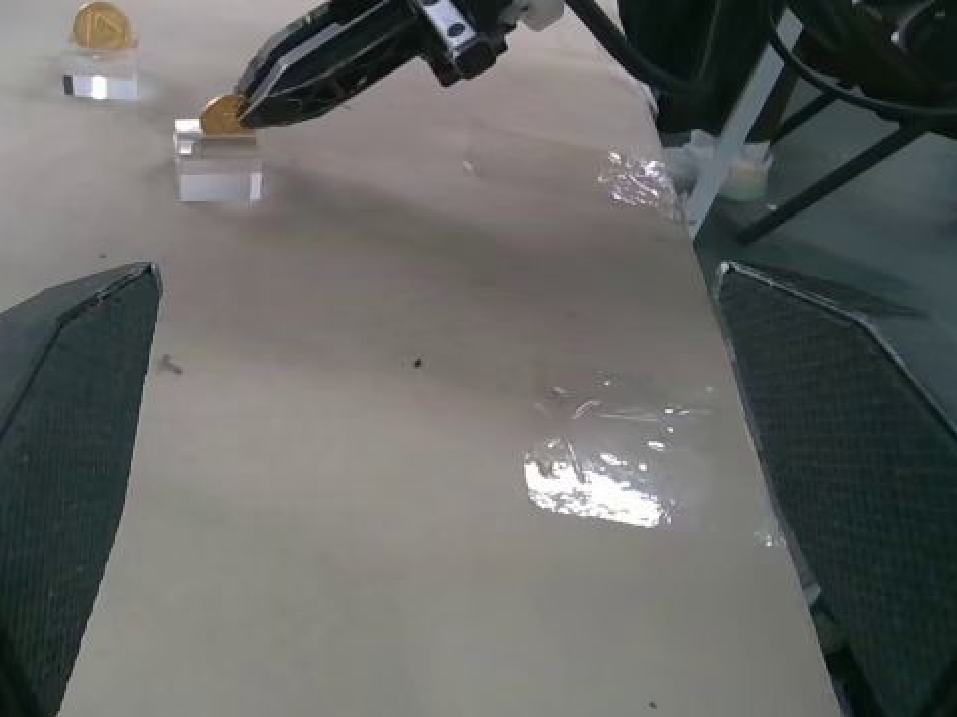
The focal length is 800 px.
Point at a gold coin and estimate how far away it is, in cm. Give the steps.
Location: (99, 29)
Edge pixels: (73, 26), (129, 26)
Span in pixels = 129 − 73 = 56 px
Physical span ≈ 2.2 cm
Depth = focal length × physical span / span in pixels = 800 × 2.2 / 56 = 31.4 cm
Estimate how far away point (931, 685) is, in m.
0.065
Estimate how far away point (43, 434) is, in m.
0.068
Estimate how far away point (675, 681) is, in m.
0.167
